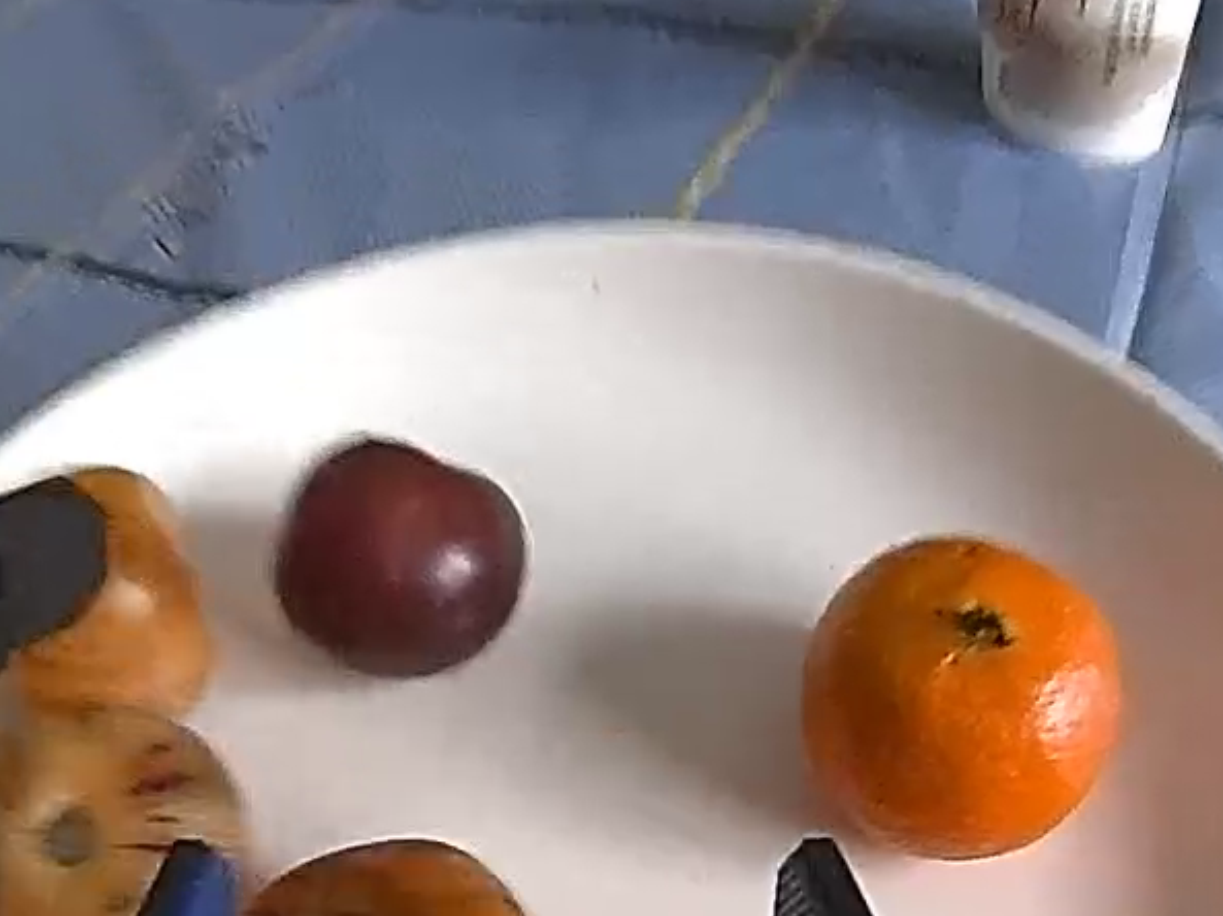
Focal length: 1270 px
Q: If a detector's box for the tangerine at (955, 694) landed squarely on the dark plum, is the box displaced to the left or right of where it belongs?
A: left
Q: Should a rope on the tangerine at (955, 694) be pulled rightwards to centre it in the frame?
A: no
